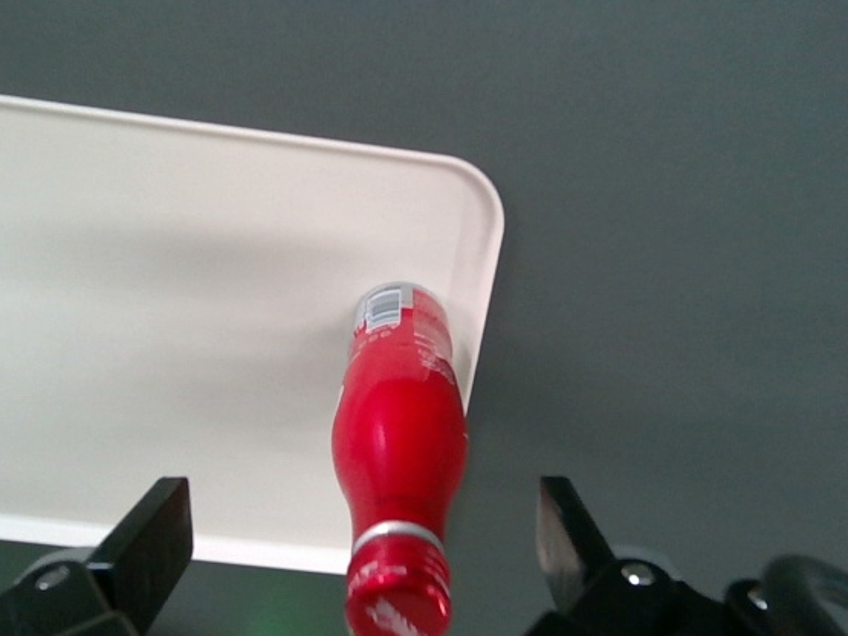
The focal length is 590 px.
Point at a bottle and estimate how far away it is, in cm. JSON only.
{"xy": [399, 422], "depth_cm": 19.1}
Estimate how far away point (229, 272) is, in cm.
29.6
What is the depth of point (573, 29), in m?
0.259
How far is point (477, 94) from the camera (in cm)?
26.8
